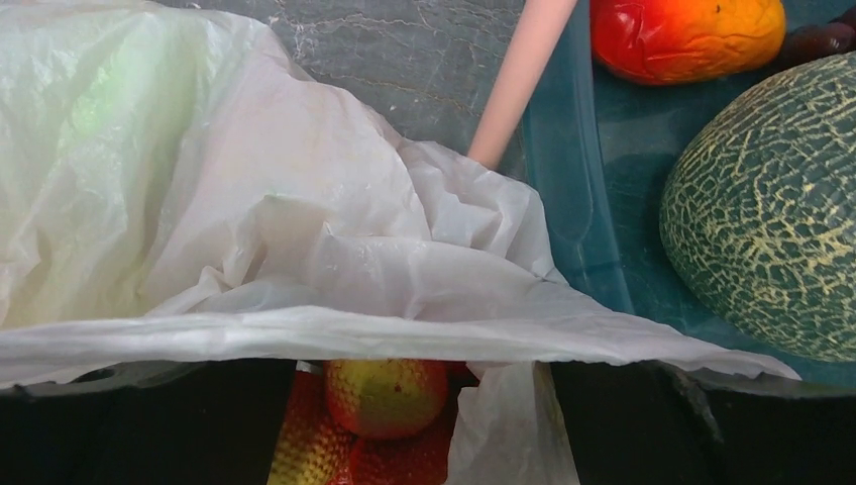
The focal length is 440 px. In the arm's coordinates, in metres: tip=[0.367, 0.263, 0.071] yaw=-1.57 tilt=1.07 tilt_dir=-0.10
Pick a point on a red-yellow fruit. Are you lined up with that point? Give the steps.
Red-yellow fruit: pixel (388, 393)
Spot straight below the gripper: (422, 294)
Error right in the image ≈ -0.014 m
Error up in the image ≈ -0.028 m
Image right, in the arm's axes = (cos(yaw), sin(yaw)) = (cos(-1.57), sin(-1.57)) = (0.001, -1.000)
Image up, in the arm's axes = (-sin(yaw), cos(yaw)) = (1.000, 0.001)
Move = error right · image right + error up · image up = -0.014 · (0.001, -1.000) + (-0.028) · (1.000, 0.001) = (-0.028, 0.014) m
New position = tip + move = (0.367, 0.263) + (-0.028, 0.014) = (0.339, 0.277) m
Distance to move = √((-0.028)² + 0.014²) = 0.031 m
Lined up (within 0.02 m)? 0.031 ≥ 0.02, so no
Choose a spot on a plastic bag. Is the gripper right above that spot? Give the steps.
Plastic bag: pixel (233, 224)
Spot straight below the gripper: (422, 294)
Error right in the image ≈ -0.061 m
Error up in the image ≈ 0.021 m
Image right, in the arm's axes = (cos(yaw), sin(yaw)) = (cos(-1.57), sin(-1.57)) = (0.001, -1.000)
Image up, in the arm's axes = (-sin(yaw), cos(yaw)) = (1.000, 0.001)
Move = error right · image right + error up · image up = -0.061 · (0.001, -1.000) + 0.021 · (1.000, 0.001) = (0.021, 0.061) m
New position = tip + move = (0.367, 0.263) + (0.021, 0.061) = (0.388, 0.324) m
Distance to move = √(0.021² + 0.061²) = 0.065 m
Lined up (within 0.02 m)? 0.065 ≥ 0.02, so no
